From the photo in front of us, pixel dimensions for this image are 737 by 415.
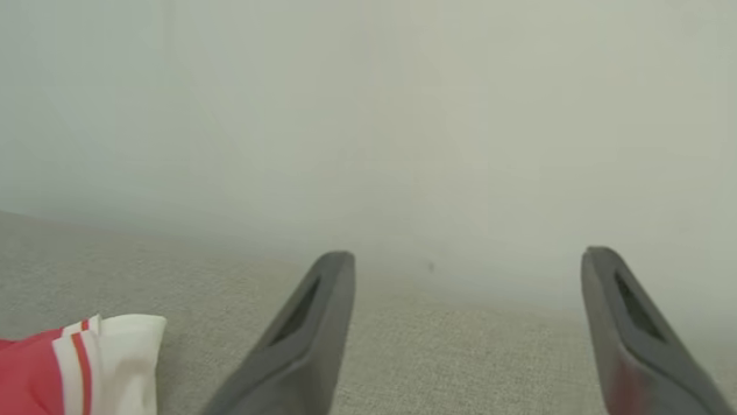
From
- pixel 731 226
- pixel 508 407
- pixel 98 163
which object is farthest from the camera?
pixel 98 163

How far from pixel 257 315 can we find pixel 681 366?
0.316m

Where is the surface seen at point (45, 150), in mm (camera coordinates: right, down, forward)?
(-318, -57, 644)

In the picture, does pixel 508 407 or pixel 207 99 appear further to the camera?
pixel 207 99

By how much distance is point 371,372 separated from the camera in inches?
12.45

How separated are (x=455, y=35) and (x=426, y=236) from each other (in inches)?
7.21

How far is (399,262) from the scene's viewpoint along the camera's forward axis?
550 mm

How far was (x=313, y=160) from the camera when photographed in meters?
0.531

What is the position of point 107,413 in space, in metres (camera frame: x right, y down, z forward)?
(-0.117, 0.094, 0.289)

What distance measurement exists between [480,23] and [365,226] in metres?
0.216

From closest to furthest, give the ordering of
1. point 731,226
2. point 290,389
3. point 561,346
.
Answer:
point 290,389 < point 561,346 < point 731,226

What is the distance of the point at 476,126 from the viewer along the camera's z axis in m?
0.458

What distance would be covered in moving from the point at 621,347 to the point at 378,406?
23.0 centimetres

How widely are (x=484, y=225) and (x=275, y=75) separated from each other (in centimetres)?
21.8

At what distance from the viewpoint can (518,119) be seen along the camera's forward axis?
441 millimetres

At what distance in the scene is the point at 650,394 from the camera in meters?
0.072

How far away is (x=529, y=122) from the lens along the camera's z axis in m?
0.440

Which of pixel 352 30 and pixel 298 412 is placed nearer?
pixel 298 412

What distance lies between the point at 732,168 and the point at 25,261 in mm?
507

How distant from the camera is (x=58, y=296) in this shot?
15.27 inches

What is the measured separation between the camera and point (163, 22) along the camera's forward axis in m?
0.520

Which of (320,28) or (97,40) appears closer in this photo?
(320,28)

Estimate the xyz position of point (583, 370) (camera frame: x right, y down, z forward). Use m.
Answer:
(0.120, 0.092, 0.308)
